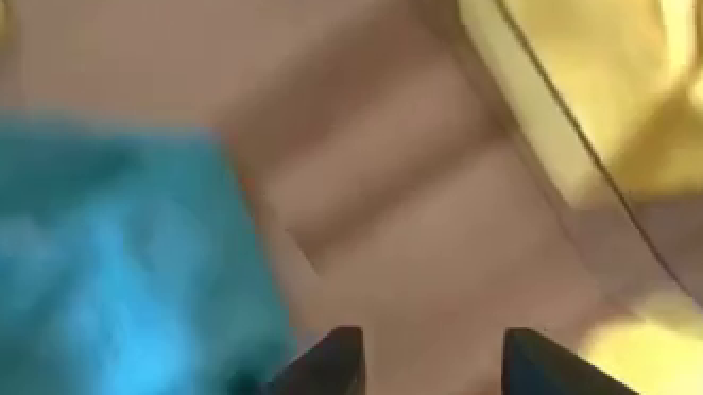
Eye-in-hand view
How far would the fingers have to move in a straight line to touch the loose teal towel at column 58, row 300? No need to be exact.
About 0.22 meters straight-line.

